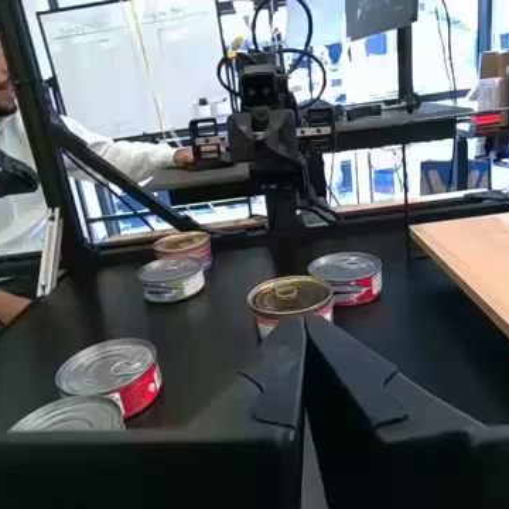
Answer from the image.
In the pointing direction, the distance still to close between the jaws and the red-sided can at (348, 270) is 39.9 centimetres.
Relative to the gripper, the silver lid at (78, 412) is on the left.
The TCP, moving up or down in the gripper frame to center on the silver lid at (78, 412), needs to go 17.6 centimetres down.
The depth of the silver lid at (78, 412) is 34.6 centimetres.
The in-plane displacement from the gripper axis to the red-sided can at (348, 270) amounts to 8.7 centimetres to the right and 14.7 centimetres down.
